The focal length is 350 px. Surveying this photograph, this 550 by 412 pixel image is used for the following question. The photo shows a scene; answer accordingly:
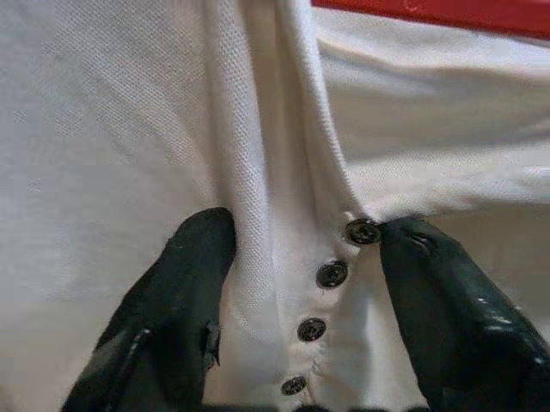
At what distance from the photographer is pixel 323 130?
0.270 feet

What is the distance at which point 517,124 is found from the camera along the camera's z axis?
0.296ft

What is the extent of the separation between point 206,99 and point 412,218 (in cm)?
6.2

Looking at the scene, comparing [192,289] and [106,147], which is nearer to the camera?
[192,289]

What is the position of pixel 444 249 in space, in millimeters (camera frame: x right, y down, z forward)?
(36, 9, 72)

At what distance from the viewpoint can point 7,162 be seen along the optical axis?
0.100 meters

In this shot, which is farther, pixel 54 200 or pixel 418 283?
pixel 54 200

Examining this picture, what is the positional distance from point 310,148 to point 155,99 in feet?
0.139

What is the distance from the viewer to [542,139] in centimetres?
9.1

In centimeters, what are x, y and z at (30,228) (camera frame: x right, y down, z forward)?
(-8.1, 0.7, 11.3)

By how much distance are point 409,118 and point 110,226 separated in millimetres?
96

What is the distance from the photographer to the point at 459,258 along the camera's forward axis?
0.228 ft

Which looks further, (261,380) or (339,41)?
(261,380)

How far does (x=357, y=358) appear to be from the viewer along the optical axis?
0.410 ft

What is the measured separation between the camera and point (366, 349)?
0.123 m

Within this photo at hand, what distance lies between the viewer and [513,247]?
0.102 meters

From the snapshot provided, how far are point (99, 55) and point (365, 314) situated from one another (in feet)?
0.361

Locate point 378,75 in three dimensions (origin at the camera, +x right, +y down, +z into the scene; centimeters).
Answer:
(2.5, -3.2, 8.3)

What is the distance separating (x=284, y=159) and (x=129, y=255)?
0.209ft

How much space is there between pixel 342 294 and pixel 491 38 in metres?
0.083

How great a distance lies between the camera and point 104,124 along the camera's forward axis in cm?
9.4
